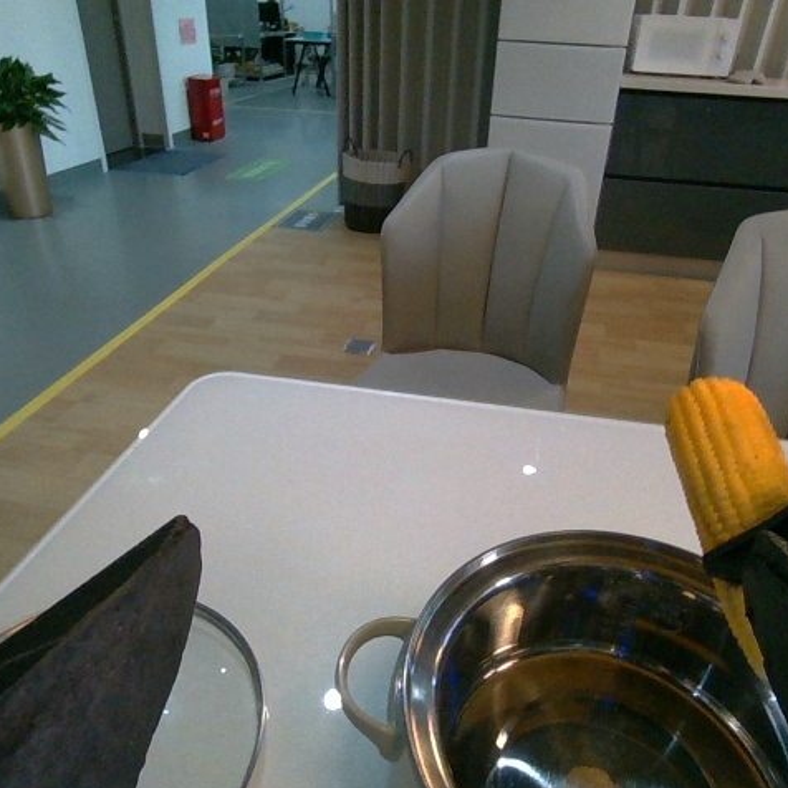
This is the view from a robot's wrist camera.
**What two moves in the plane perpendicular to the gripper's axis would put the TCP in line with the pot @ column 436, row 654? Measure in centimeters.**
right: 0.6 and down: 21.8

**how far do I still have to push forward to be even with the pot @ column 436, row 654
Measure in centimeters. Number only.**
15.9

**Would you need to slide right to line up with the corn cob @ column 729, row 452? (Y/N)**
Y

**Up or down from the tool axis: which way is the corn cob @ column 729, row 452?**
down

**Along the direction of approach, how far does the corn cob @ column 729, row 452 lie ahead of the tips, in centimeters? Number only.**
14.5

